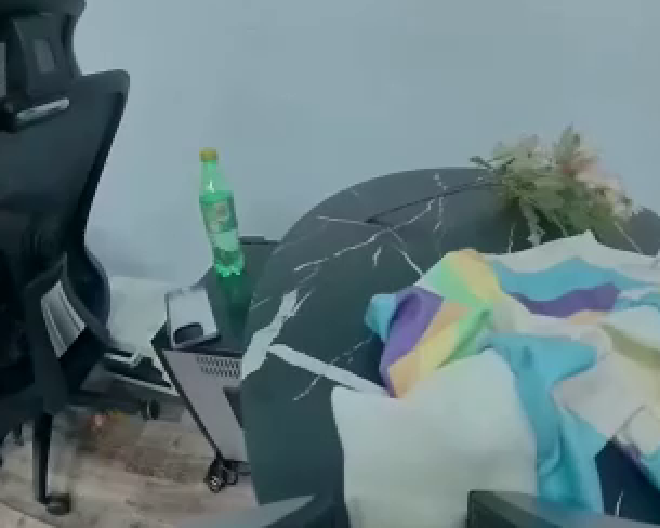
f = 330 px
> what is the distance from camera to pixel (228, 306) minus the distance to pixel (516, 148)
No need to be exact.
roughly 25 cm
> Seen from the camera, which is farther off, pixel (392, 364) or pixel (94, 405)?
pixel (94, 405)
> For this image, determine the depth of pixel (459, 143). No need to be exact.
roughly 78 cm
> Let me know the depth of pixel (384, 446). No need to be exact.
roughly 9 cm
